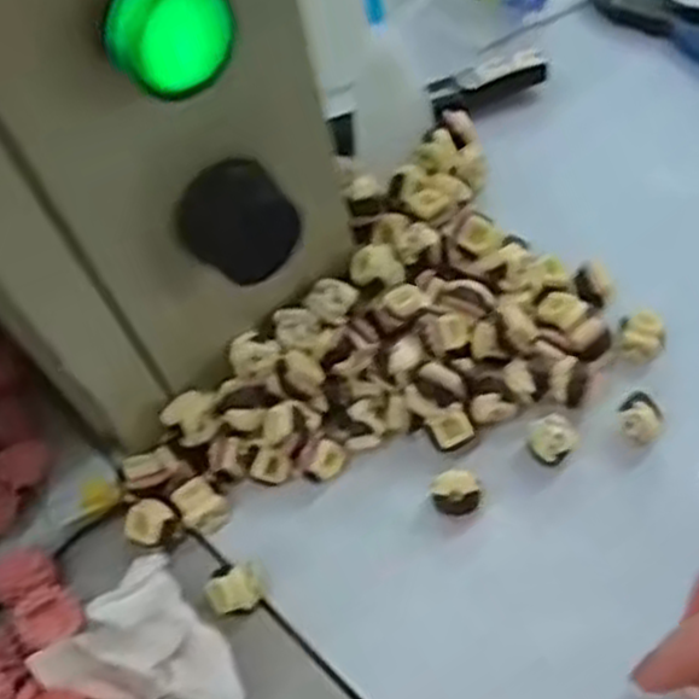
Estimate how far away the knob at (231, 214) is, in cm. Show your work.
Edge pixels: (195, 176), (284, 266)
True size ≈ 3.5 cm
Size in pixels = √((284 - 195)² + (266 - 176)²) = 127 px
Focal length ≈ 960 px
Depth = focal length · true size / size in pixels = 960 · 3.5 / 127 = 26.5 cm
